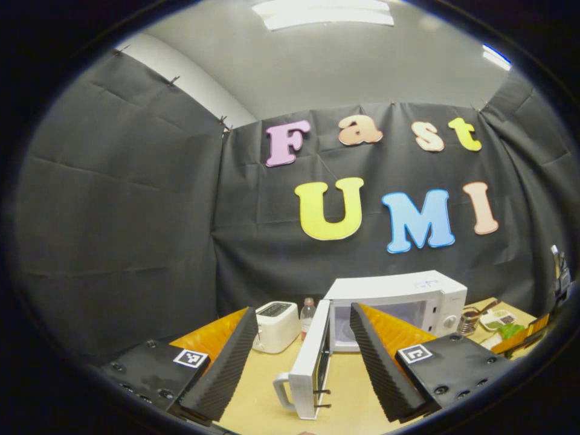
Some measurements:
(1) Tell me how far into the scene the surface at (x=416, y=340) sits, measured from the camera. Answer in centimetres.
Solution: I'd estimate 6.9 centimetres.
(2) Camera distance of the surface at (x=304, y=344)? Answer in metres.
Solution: Estimated at 0.273 metres.
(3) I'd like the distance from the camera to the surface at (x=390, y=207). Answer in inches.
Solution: The camera is 32.9 inches from the surface at (x=390, y=207).
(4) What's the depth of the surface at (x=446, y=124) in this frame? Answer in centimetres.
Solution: Roughly 81.4 centimetres from the viewpoint.
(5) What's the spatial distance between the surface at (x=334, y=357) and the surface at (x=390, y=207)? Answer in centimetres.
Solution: The distance is about 77.3 centimetres.
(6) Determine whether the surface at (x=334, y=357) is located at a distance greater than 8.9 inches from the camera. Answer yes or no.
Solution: Yes.
